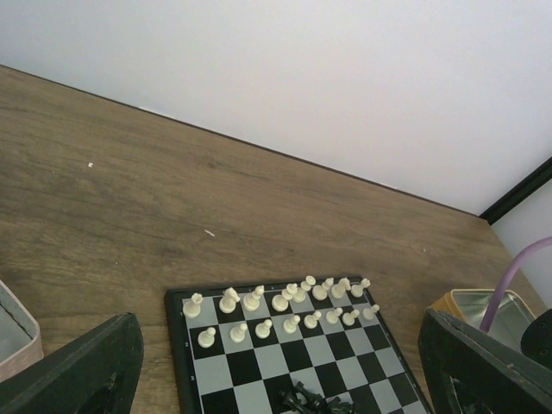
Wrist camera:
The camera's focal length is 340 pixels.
Does the black-and-grey checked chessboard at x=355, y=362 lie left or right of the jaws?
Answer:
right
Side offset from my fingertips to the black pawn at x=290, y=400, in mm?
Answer:
right: 10
With 100 millimetres more along my pointing direction, would I still be short of the black pawn at x=290, y=400?
Answer:
yes
